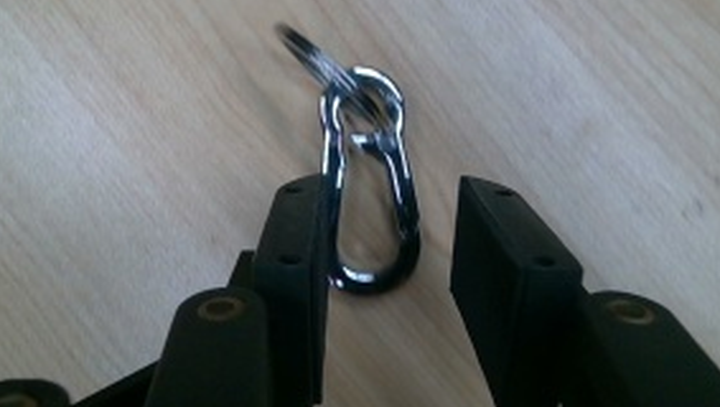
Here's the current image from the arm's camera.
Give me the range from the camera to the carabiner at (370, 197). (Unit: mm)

124 millimetres.

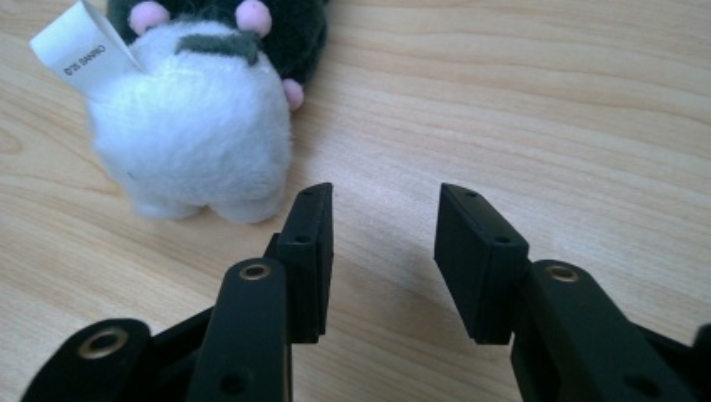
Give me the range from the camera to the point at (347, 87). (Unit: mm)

147 millimetres.

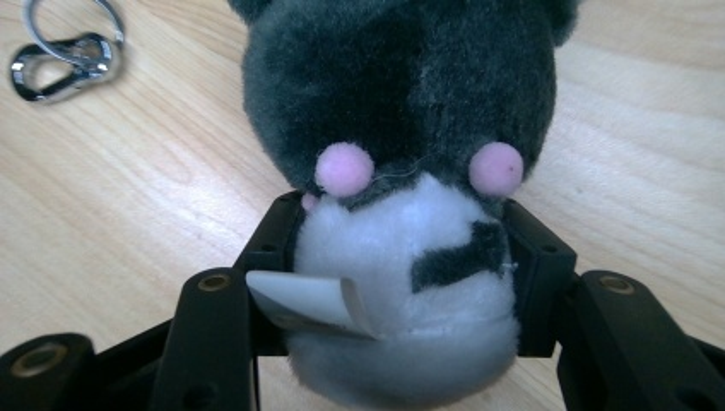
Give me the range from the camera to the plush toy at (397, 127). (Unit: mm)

63 millimetres.

